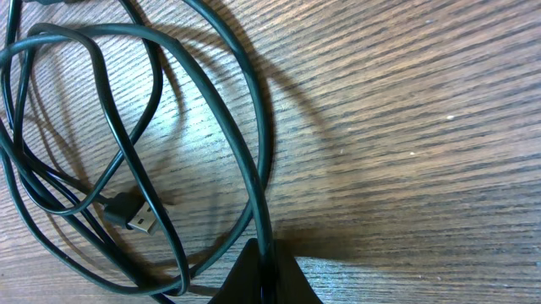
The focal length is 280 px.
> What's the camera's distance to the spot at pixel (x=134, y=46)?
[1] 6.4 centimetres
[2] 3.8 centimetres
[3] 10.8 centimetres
[3]
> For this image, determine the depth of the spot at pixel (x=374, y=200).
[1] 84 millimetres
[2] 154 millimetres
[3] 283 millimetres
[1]
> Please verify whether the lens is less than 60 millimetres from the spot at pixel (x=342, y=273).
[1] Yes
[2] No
[2]
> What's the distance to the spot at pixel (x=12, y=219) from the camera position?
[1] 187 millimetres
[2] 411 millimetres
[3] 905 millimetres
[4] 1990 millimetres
[1]
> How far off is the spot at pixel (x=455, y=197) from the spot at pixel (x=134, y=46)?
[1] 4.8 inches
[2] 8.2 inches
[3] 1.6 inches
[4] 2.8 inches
[1]
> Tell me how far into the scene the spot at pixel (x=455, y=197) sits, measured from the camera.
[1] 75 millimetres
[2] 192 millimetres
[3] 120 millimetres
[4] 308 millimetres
[1]
